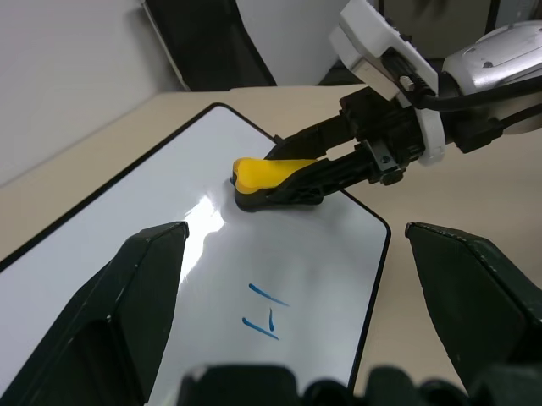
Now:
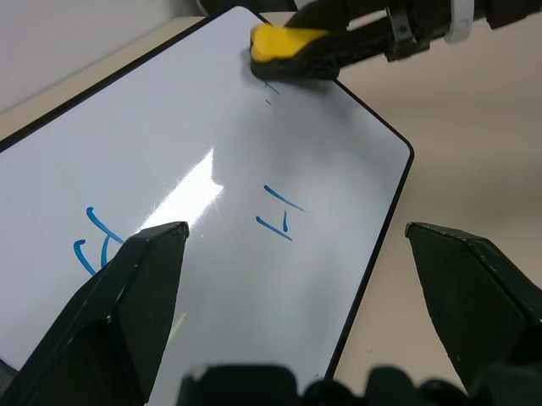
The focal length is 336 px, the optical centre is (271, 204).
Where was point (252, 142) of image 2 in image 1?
[237, 242]
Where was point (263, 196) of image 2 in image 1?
[248, 295]
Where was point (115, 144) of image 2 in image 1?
[107, 259]
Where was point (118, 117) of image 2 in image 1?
[110, 232]
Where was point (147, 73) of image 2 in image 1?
[137, 185]
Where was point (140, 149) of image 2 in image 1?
hidden
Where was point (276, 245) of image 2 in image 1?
[263, 346]
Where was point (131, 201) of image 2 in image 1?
hidden
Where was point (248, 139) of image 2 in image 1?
[233, 239]
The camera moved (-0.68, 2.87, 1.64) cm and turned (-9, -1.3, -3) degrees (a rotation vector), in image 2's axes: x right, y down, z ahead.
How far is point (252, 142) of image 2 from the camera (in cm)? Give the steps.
In image 1: (237, 242)
Lens distortion: small
With the camera's turn undone = (237, 242) rotated by (9, 1.3, 3) degrees = (244, 187)
Disparity in y = 187 - 142 = 45 px
Pixels from centre = 187 - 204 = -17 px
Depth = (focal length * move down - pixels from centre * move ahead) / disparity = (336 * 2.87 - (-17) * 1.64) / 45 = (964.32 - (-27.88)) / 45 = 992.2 / 45 = 22.0 cm
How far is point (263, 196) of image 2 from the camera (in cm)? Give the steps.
In image 1: (248, 295)
Lens distortion: small
With the camera's turn undone = (248, 295) rotated by (9, 1.3, 3) degrees = (253, 239)
Disparity in y = 239 - 196 = 43 px
Pixels from centre = 239 - 204 = 35 px
Depth = (focal length * move down - pixels from centre * move ahead) / disparity = (336 * 2.87 - 35 * 1.64) / 43 = (964.32 - 57.4) / 43 = 906.92 / 43 = 21.1 cm
